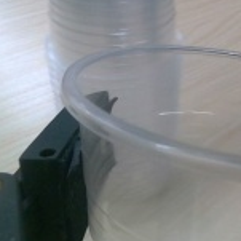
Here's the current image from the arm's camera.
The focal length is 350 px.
<question>The spot at x=50, y=185 — depth?</question>
<answer>~7.6 cm</answer>
<question>The spot at x=117, y=37 — depth?</question>
<answer>~15.3 cm</answer>
<question>The spot at x=10, y=38 — depth?</question>
<answer>~38.6 cm</answer>
<question>The spot at x=8, y=162 — depth?</question>
<answer>~25.0 cm</answer>
<question>The spot at x=136, y=37 — depth?</question>
<answer>~15.5 cm</answer>
